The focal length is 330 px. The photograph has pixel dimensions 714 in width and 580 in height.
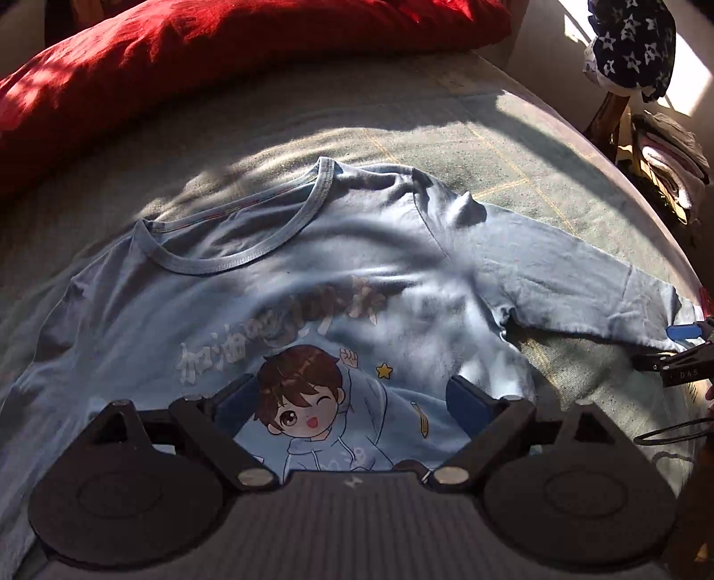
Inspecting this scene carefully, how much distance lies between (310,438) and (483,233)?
23.5 cm

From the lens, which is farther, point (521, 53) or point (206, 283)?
point (521, 53)

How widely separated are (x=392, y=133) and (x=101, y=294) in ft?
1.169

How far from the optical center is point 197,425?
7.9cm

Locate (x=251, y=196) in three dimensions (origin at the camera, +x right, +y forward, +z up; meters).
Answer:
(-0.096, 0.292, 0.098)

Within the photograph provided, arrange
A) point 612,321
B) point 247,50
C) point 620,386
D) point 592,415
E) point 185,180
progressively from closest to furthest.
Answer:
point 592,415, point 620,386, point 612,321, point 185,180, point 247,50

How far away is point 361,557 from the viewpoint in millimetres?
38

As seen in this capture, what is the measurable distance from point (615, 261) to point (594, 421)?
34.2 centimetres

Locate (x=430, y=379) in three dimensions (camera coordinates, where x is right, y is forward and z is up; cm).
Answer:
(5.3, 22.1, -5.4)

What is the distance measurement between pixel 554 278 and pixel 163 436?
1.064 ft

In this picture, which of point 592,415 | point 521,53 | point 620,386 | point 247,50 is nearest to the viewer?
point 592,415

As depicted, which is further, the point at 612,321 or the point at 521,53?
the point at 521,53

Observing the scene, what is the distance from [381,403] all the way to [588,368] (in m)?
0.195

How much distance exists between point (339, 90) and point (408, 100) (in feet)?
0.325

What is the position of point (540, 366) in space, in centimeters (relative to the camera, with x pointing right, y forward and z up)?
(15.2, 23.6, -5.3)

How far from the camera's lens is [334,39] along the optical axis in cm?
40.8

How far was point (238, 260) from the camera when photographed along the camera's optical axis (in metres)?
0.263

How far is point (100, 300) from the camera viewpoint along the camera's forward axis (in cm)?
23.2

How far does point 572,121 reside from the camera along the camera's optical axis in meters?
1.138

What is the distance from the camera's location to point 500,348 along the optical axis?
0.736 feet

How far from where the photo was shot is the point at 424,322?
240mm

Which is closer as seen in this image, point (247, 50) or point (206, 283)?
point (206, 283)

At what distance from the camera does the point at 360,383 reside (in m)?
0.214
